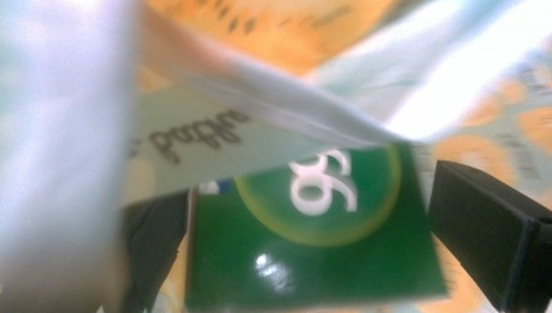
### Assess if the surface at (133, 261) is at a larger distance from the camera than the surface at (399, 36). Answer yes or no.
No.

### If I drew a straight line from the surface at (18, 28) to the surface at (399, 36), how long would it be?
Roughly 10.4 inches.

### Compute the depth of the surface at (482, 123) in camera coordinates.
Roughly 7.9 inches.

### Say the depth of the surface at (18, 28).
Roughly 8.1 inches.

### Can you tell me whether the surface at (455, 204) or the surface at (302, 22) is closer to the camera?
The surface at (455, 204).

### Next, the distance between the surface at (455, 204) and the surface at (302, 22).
Roughly 7.7 inches.

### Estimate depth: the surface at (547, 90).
Roughly 8.6 inches.

